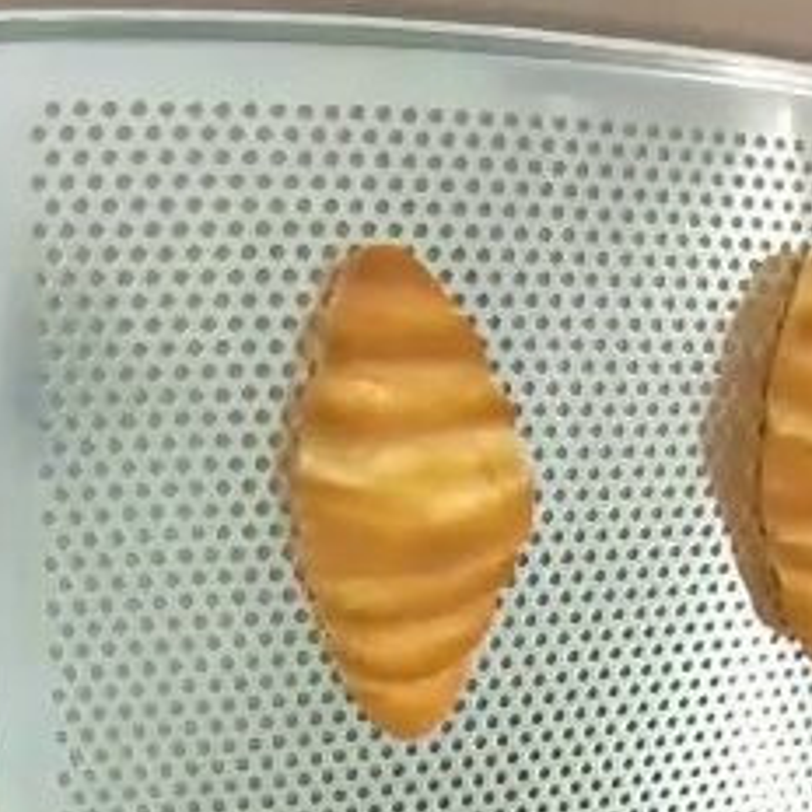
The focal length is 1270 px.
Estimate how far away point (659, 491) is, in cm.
41.6
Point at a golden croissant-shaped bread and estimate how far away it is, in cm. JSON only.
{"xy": [404, 456], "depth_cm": 34.4}
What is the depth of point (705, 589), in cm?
43.0
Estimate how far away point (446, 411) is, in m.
0.347
